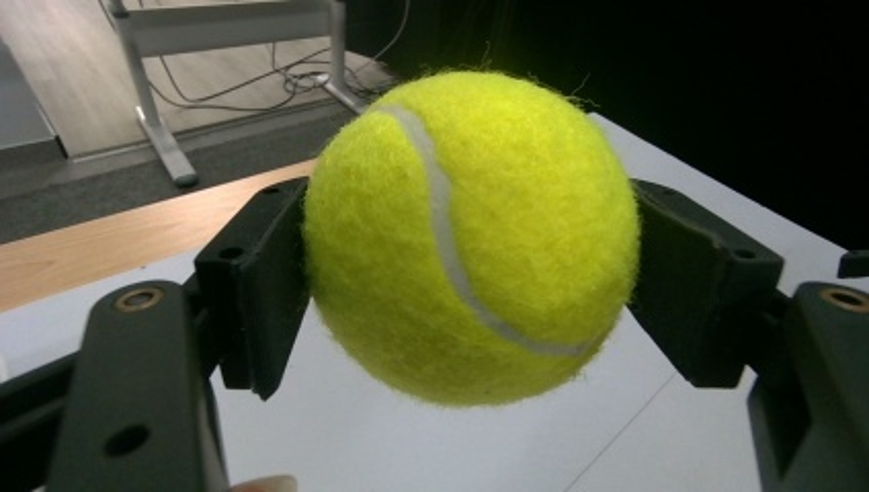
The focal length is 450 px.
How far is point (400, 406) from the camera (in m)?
0.280
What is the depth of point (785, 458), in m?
0.064
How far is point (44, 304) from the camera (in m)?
0.299
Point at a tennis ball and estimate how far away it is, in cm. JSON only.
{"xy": [472, 230], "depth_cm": 5.9}
